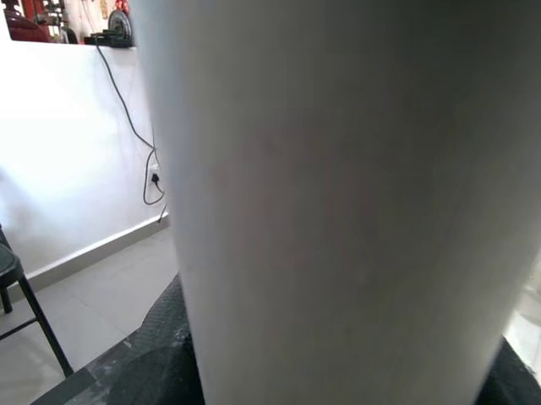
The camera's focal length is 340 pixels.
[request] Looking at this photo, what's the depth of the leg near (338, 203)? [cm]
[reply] 5.1 cm
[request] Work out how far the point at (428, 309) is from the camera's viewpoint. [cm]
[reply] 5.6 cm
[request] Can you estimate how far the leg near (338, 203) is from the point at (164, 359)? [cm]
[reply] 4.2 cm
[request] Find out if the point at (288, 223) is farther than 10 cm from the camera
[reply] No
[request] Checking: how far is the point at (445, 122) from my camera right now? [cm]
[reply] 4.6 cm
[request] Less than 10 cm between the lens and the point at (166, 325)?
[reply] Yes
